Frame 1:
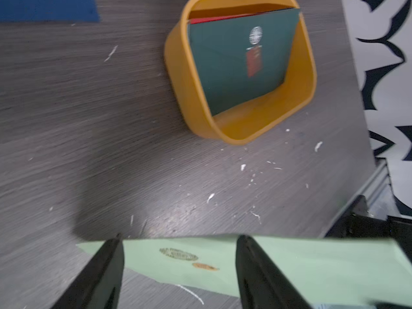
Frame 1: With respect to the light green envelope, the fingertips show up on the left side of the frame.
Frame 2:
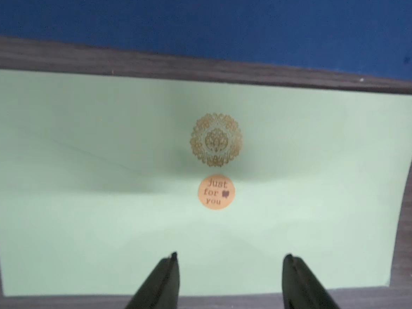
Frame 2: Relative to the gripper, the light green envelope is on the left.
